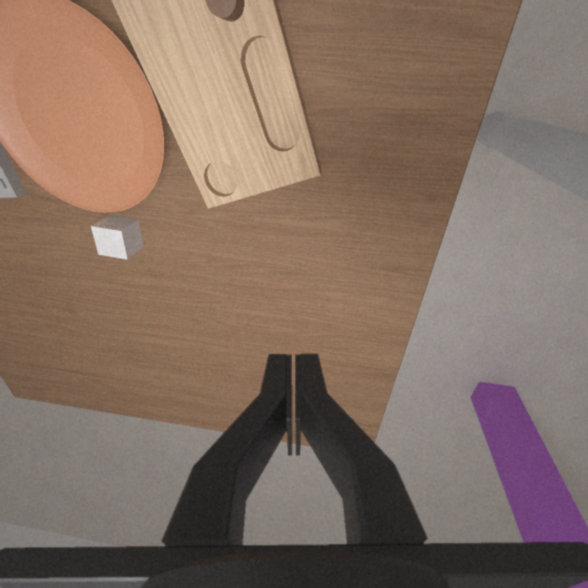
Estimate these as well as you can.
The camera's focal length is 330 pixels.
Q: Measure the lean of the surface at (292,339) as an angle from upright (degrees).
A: 90
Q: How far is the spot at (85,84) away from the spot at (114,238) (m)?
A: 0.16
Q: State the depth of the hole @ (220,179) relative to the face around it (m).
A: 0.01
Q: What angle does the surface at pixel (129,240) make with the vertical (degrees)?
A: 1
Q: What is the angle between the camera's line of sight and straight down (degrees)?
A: 35
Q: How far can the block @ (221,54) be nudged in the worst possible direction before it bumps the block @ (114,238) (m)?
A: 0.11
